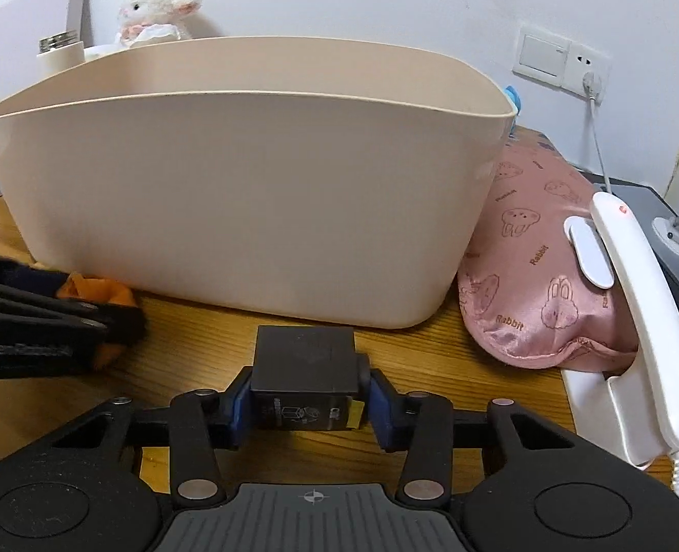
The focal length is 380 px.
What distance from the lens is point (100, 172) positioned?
136 millimetres

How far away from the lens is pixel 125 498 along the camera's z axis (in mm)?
47

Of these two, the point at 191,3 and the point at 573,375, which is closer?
the point at 573,375

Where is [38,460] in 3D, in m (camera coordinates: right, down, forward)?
(-0.057, 0.035, 0.050)

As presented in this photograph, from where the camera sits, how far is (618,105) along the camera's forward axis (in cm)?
49.0

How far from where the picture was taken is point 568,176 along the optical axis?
0.229 m

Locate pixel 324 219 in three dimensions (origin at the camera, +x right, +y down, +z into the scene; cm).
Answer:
(-0.6, -2.1, 14.3)

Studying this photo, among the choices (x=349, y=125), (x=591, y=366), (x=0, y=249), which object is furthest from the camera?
(x=0, y=249)

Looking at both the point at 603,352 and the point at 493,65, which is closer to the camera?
the point at 603,352

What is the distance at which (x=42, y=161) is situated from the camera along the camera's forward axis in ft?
0.444

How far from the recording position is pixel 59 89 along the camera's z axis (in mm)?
209

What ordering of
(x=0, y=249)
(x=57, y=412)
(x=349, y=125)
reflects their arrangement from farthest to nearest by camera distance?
(x=0, y=249) > (x=57, y=412) > (x=349, y=125)

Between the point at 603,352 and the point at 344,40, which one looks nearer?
the point at 603,352

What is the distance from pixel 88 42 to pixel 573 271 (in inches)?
34.64

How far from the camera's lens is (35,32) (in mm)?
468

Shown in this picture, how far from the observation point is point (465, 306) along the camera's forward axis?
17.8cm

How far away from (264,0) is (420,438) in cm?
65.9

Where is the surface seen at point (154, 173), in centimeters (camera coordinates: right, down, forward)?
(-7.2, -4.1, 13.5)

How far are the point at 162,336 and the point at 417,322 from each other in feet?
0.429

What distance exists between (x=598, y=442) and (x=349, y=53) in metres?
0.309

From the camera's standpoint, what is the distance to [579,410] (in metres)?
0.159

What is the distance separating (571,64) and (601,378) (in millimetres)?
560

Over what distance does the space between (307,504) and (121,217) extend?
0.152 metres
